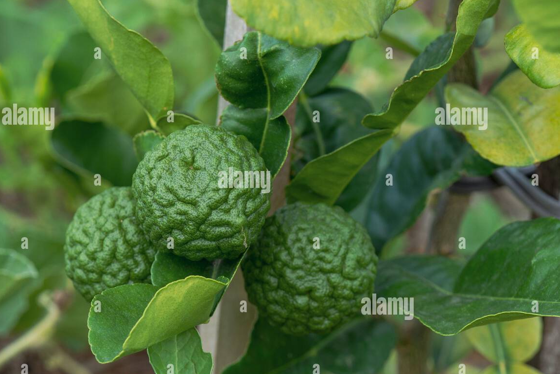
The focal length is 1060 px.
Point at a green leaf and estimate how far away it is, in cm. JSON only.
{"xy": [290, 373], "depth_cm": 47.6}
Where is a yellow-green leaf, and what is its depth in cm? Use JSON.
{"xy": [119, 41], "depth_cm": 40.3}
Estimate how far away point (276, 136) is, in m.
0.407
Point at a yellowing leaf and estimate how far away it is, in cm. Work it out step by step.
Pixel: (508, 339)
Opposite edges: (470, 342), (541, 336)
Apparent size = sqrt((541 - 470)**2 + (342 - 336)**2) = 71 px
Actual size ~ 3.4 cm
Depth = focal length * actual size / apparent size = 1060 * 3.4 / 71 = 50.8 cm
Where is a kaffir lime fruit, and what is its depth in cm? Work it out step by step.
Pixel: (200, 194)
Opposite edges: (164, 140), (241, 253)
Apparent size = sqrt((241 - 164)**2 + (253 - 140)**2) = 137 px
Actual size ~ 4.9 cm
Depth = focal length * actual size / apparent size = 1060 * 4.9 / 137 = 37.9 cm
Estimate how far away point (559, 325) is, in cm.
51.2
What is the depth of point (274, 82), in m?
0.400
